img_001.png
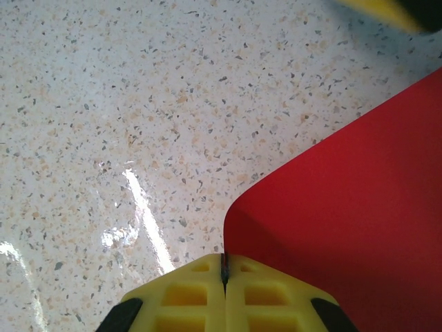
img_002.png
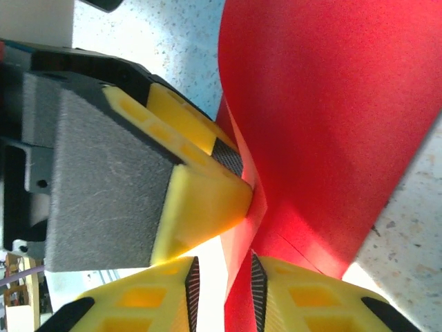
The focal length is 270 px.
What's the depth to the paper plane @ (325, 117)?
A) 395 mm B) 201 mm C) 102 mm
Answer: C
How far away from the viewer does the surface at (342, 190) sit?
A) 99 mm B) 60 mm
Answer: A
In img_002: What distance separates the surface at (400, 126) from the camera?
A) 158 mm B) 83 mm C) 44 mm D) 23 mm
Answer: B
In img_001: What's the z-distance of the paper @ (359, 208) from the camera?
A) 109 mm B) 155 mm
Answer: A
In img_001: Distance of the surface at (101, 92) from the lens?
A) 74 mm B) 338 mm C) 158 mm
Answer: C
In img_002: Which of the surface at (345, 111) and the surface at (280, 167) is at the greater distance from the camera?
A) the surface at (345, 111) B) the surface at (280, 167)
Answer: B
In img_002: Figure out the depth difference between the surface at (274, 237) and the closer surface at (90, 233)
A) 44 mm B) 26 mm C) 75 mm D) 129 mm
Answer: A
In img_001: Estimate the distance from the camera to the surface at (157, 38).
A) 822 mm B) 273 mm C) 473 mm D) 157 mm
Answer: D
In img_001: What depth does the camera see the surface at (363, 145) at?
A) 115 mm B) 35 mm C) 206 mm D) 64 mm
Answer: A
